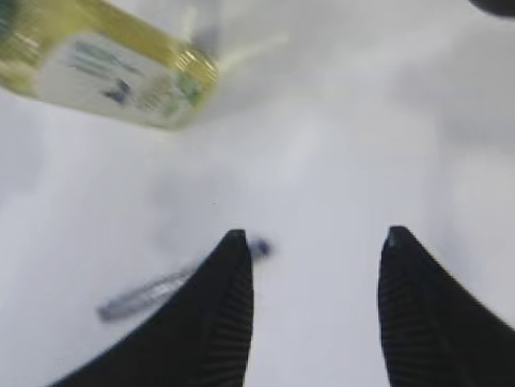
Is the bottle at pixel [91, 57] found on the right side of the jaws from the camera's view? Answer yes or no. Answer: No.
How far past the fingertips, in the pointing direction, is the bottle at pixel [91, 57], in centimetres? Roughly is fine. Number only. Answer: 17
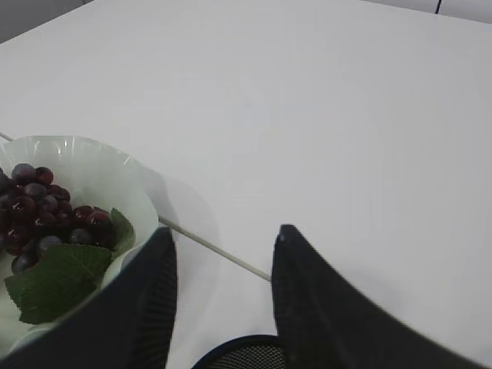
Is the grapes at pixel [14, 212] found on the right side of the jaws from the camera's view? Answer yes or no. Answer: No.
How far past the fingertips, in the pointing direction, is the grapes at pixel [14, 212], in centimetres? Roughly is fine. Number only. Answer: 17
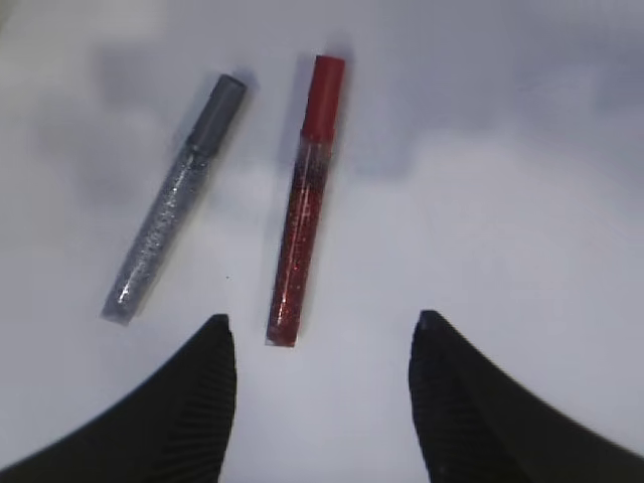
How far past the fingertips, in the pointing direction, is the red glue tube, in centimetres? Roughly is fine. Number only. Answer: 9
